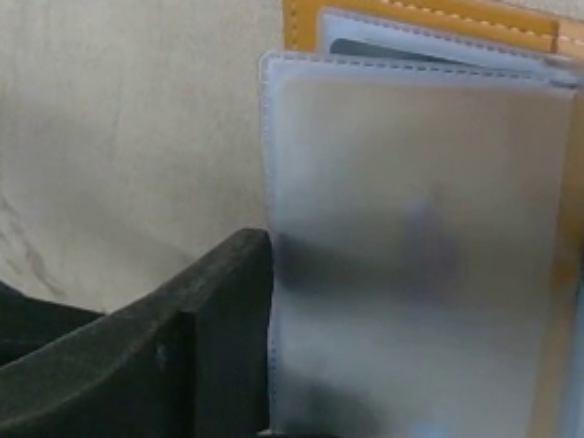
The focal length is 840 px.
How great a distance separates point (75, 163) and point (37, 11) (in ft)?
0.151

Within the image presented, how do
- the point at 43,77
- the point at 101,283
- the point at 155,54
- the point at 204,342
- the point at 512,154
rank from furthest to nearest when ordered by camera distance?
the point at 101,283, the point at 43,77, the point at 155,54, the point at 512,154, the point at 204,342

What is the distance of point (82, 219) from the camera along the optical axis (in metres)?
0.277

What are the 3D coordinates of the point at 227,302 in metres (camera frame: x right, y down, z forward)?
(-0.009, 0.011, 0.121)

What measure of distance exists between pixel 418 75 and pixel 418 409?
0.066 meters

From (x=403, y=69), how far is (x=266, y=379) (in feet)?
0.218

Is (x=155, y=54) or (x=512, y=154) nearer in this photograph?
(x=512, y=154)

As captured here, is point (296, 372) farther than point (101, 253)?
No

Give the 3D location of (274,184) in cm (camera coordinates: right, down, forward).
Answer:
(-0.3, -0.6, 14.5)

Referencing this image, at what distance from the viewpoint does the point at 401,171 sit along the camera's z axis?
5.50 inches

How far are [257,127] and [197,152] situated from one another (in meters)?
0.026

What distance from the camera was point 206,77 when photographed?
0.674 feet

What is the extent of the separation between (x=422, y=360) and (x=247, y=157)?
2.93 inches

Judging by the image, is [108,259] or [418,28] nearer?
[418,28]

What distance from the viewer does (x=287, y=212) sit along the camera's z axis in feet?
0.481

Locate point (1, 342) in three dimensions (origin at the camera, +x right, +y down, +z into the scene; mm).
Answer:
(-54, 23, 171)

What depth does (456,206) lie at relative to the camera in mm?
140

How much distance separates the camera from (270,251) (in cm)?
14.6

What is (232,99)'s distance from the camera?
202mm

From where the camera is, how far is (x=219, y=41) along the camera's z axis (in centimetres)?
19.7

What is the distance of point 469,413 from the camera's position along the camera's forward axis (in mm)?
160

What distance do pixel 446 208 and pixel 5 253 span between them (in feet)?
0.745

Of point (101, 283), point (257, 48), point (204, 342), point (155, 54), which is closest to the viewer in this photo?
point (204, 342)
